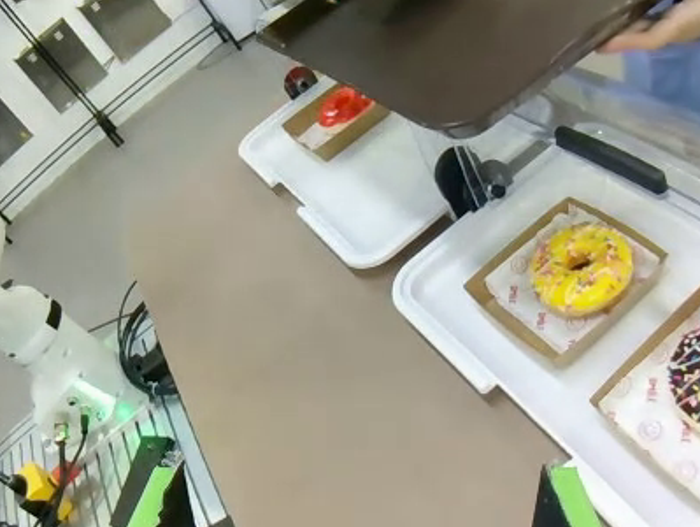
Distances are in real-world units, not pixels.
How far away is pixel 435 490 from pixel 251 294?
37.1 centimetres

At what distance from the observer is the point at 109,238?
2.911 metres

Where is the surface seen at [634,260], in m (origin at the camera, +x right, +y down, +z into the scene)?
(0.250, -0.004, 0.525)

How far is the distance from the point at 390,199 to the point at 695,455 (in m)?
0.461

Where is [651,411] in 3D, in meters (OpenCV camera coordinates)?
(0.233, 0.111, 0.445)

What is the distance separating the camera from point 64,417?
3.093 feet

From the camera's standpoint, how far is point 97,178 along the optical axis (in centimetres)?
351.5

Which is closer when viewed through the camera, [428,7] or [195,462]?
[428,7]

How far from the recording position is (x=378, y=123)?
2.892ft

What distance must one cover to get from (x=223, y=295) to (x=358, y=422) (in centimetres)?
30.0

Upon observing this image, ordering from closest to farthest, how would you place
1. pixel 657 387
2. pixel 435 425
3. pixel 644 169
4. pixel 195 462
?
pixel 644 169
pixel 657 387
pixel 435 425
pixel 195 462

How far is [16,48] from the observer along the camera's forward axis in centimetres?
342.8

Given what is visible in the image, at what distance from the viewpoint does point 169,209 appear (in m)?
1.032

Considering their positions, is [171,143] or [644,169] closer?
[644,169]

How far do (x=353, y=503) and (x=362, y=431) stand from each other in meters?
0.071

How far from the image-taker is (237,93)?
128.98 inches

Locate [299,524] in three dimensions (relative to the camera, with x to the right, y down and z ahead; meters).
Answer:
(-0.044, 0.232, 0.535)

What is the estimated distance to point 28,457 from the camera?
1026mm

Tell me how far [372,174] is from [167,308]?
1.090ft

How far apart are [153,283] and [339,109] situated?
371 millimetres

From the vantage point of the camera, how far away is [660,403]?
1.464ft

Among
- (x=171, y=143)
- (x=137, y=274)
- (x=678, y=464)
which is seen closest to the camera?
(x=678, y=464)

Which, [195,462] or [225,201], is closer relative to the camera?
[195,462]
